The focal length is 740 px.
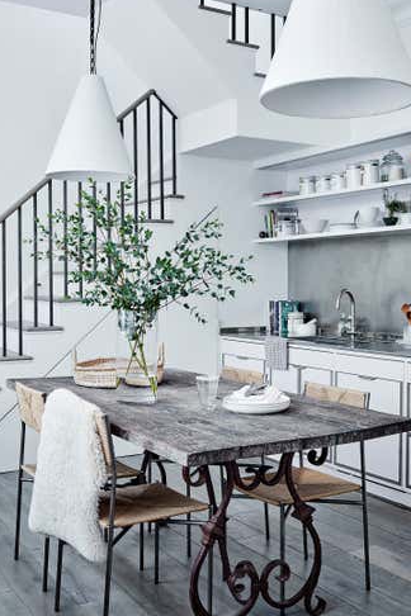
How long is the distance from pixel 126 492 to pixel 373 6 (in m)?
2.08

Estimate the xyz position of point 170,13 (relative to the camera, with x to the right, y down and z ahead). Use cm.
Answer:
(-22, -185, 460)

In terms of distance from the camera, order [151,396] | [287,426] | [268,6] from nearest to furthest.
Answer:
1. [287,426]
2. [151,396]
3. [268,6]

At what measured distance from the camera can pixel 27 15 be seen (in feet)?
20.5

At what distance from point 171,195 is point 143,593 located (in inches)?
127

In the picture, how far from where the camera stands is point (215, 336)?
5.86m

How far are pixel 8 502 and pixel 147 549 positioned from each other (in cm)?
108

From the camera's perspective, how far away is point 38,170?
20.7 feet

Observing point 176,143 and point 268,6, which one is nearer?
point 268,6

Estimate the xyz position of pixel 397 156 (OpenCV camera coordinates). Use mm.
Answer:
(1263, -996, 4832)

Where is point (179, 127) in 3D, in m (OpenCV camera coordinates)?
(-0.20, -1.39, 5.64)

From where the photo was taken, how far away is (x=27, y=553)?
3.55 m

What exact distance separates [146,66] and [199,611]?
3890 millimetres

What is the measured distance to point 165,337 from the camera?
5616 millimetres

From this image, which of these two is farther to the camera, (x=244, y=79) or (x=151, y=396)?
(x=244, y=79)

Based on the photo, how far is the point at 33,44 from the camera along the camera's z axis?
6.28 m

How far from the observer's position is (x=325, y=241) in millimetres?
5785

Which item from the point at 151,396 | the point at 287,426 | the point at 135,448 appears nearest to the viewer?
the point at 287,426

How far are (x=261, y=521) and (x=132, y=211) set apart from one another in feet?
9.24

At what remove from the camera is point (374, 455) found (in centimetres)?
444

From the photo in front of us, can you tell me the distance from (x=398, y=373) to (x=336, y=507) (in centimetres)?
85

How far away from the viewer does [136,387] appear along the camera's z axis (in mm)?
3541

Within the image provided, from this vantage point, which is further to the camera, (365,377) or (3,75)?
(3,75)
